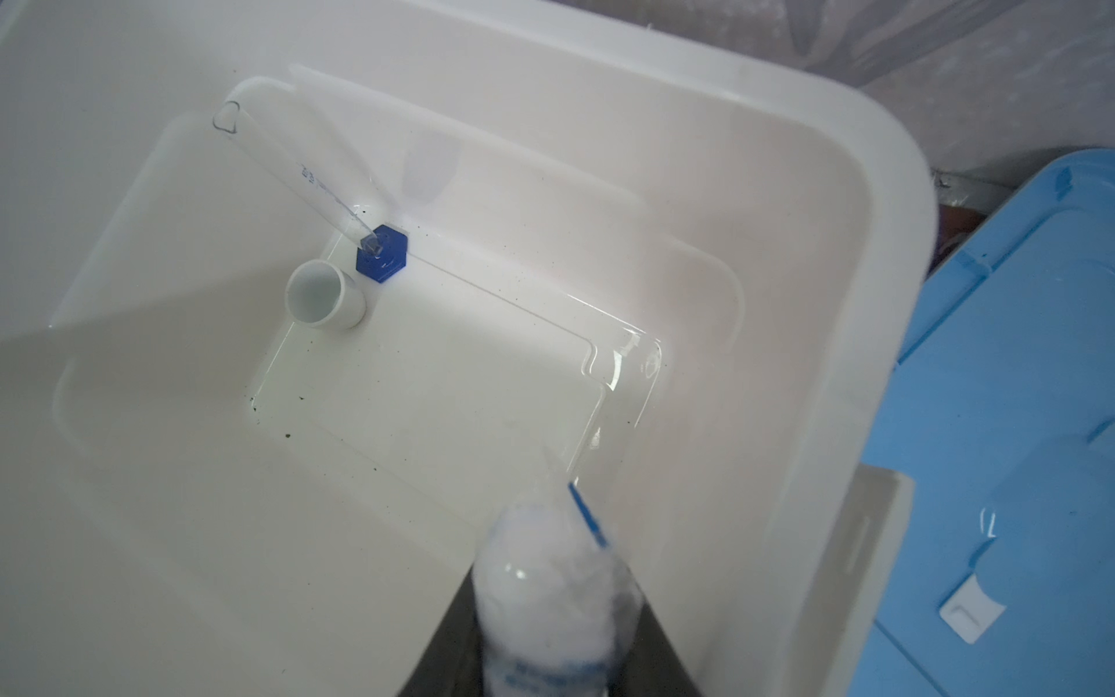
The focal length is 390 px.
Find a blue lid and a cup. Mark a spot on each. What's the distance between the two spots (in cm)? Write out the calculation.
Blue lid: at (996, 412), depth ≈ 21.8 cm
Cup: at (327, 303), depth ≈ 27.4 cm
Offset across the image ≈ 40.7 cm
Depth offset = 27.4 − 21.8 = 5.6 cm
Total distance = √(offset across the image² + depth offset²) = √(40.7² + 5.6²) = 41.1 cm
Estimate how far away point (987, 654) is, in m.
0.201
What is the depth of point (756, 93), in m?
0.095
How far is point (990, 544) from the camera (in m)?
0.208
